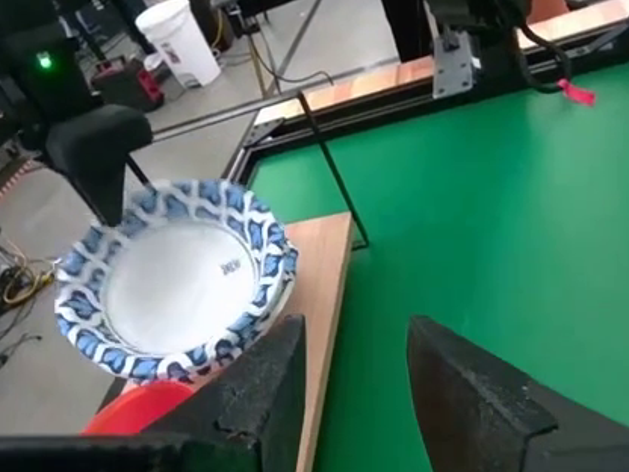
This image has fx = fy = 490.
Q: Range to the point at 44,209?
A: about 139.3 inches
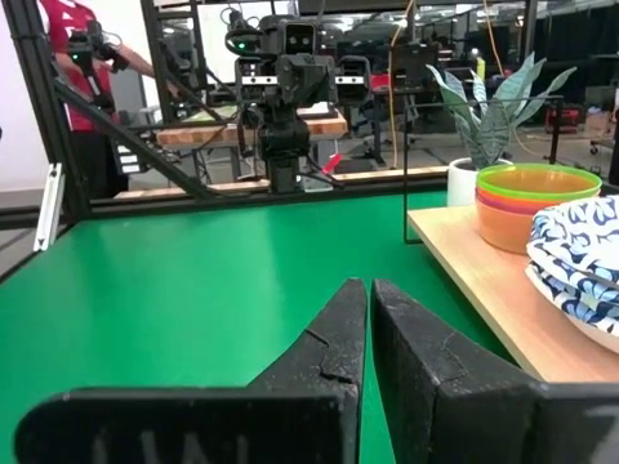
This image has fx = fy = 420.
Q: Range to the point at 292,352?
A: about 2.7 inches
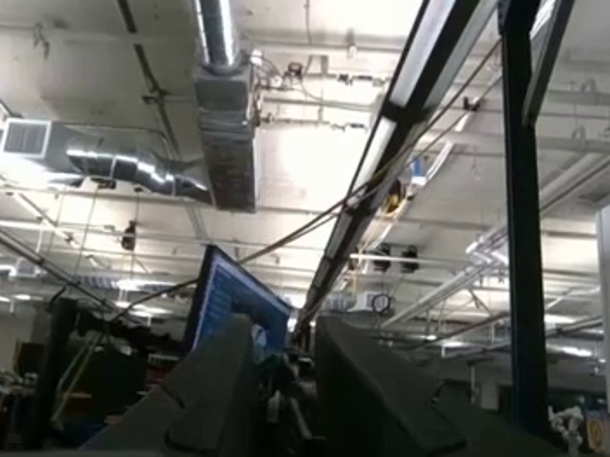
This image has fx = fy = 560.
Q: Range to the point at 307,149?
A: about 155.2 inches
